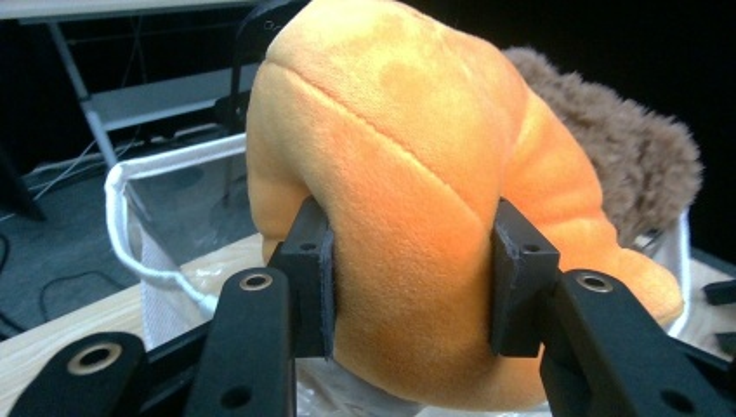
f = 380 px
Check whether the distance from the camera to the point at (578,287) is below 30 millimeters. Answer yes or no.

No

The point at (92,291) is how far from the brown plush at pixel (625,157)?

1427 millimeters

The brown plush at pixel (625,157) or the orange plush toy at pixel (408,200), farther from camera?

The brown plush

